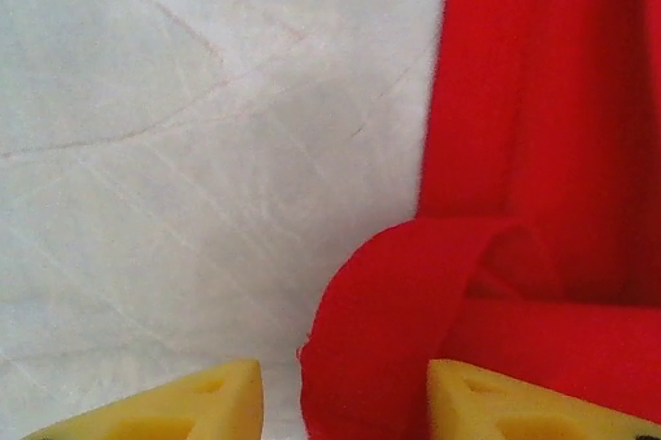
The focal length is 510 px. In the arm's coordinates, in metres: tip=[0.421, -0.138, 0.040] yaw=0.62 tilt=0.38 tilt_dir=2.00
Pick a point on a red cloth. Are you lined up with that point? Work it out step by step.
Red cloth: at (579, 253)
Where the gripper would land: (344, 386)
Offset right in the image: about 0.052 m
Offset up in the image: about 0.021 m
Image right, in the arm's axes = (cos(yaw), sin(yaw)) = (cos(0.62), sin(0.62)) = (0.814, 0.581)
Image up, in the arm's axes = (-sin(yaw), cos(yaw)) = (-0.581, 0.814)
Move = offset right * image right + offset up * image up = 0.052 * (0.814, 0.581) + 0.021 * (-0.581, 0.814) = (0.030, 0.047) m
Goal = tip + move = (0.421, -0.138) + (0.030, 0.047) = (0.451, -0.091) m
Distance to move = sqrt(0.030^2 + 0.047^2) = 0.056 m
Lined up (within 0.02 m)? 0.056 >= 0.02, so no
